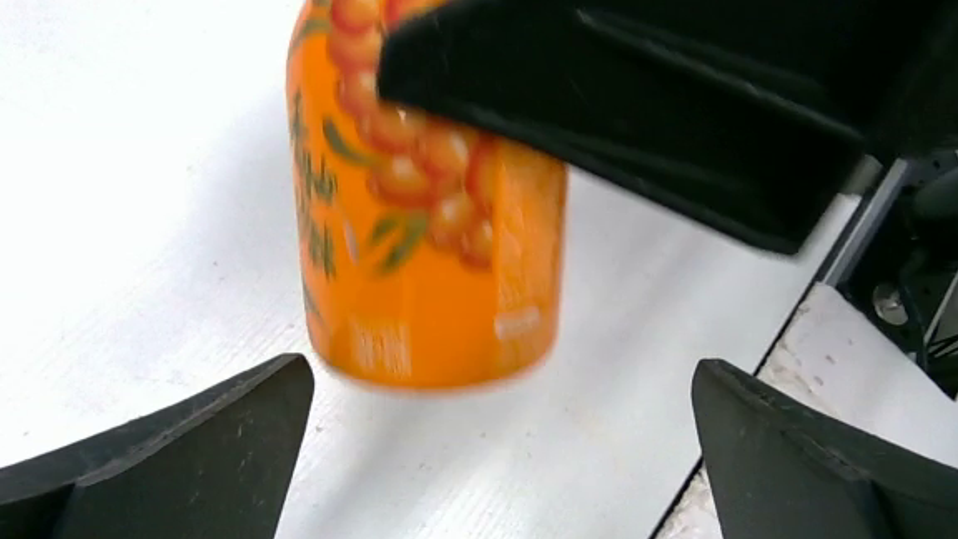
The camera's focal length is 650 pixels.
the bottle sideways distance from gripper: 1.3 cm to the left
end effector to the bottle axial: 1.2 cm
